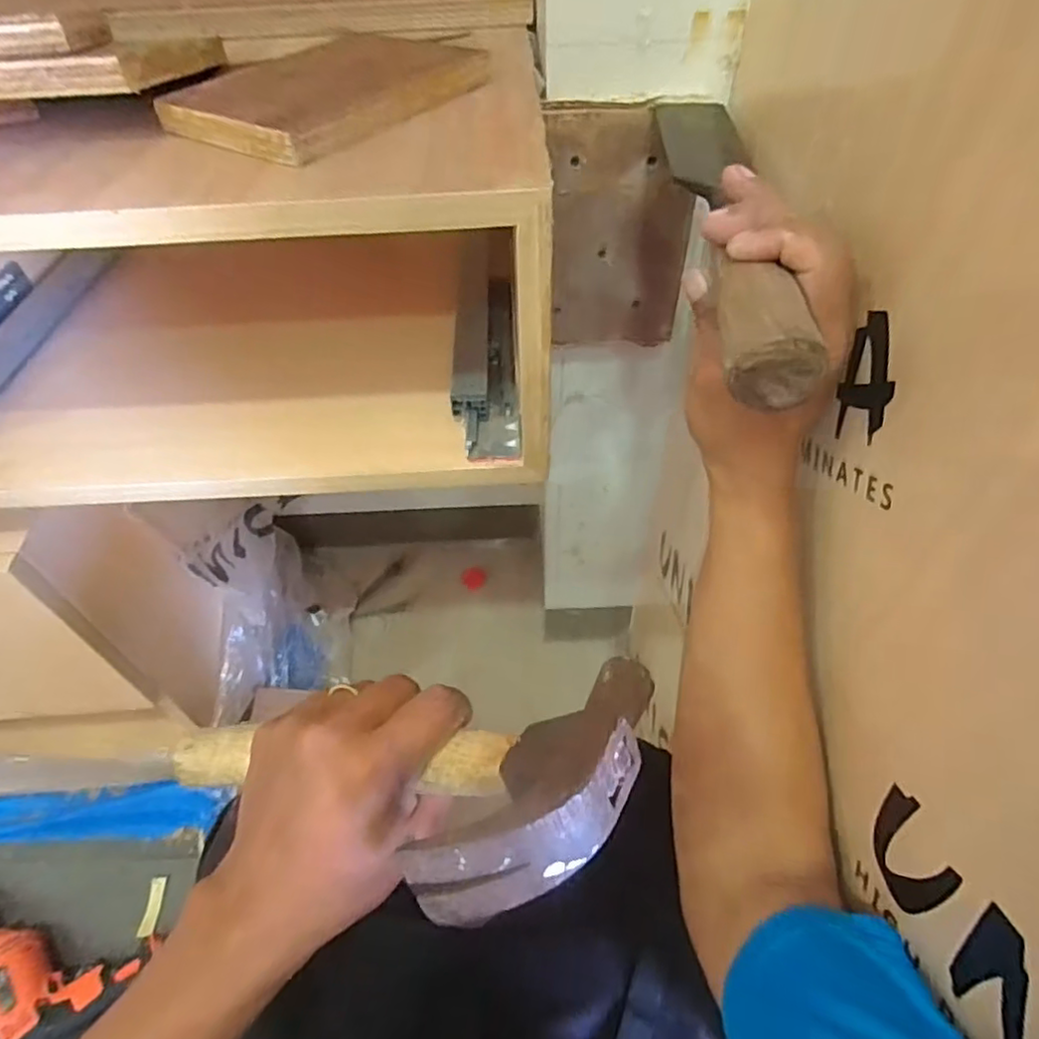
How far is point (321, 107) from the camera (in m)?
0.416
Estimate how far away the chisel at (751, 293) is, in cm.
35.6
